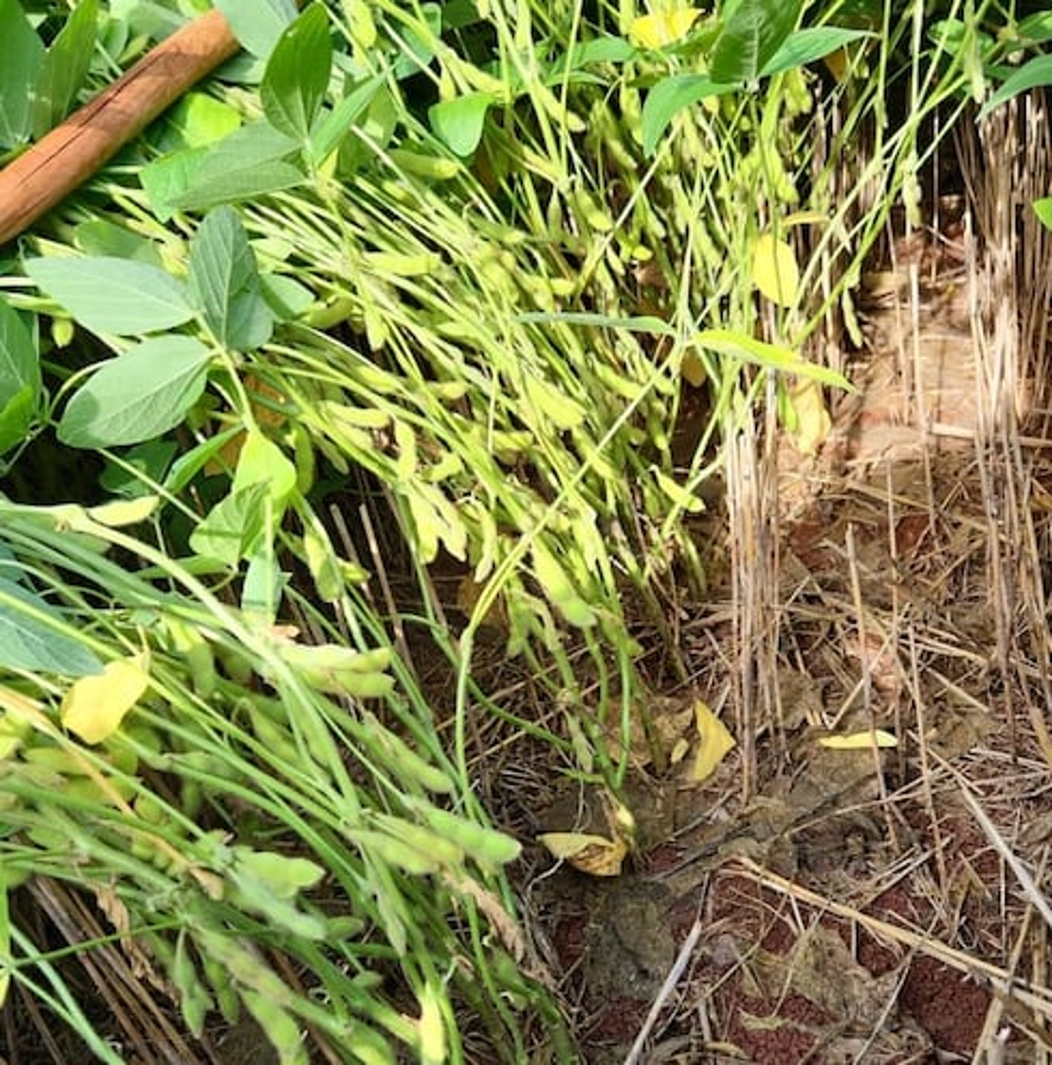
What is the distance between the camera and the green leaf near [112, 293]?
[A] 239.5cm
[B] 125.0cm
[B]
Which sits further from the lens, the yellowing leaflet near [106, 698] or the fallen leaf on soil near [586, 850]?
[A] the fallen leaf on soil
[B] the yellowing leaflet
[A]
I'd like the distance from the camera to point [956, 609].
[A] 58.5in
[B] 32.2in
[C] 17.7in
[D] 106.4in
[A]
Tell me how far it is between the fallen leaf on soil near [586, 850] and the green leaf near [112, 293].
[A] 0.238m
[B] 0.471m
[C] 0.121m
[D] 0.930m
[B]
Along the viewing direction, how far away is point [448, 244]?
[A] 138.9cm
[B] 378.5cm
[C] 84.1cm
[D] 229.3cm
[A]
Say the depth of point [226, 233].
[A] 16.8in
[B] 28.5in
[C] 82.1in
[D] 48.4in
[D]
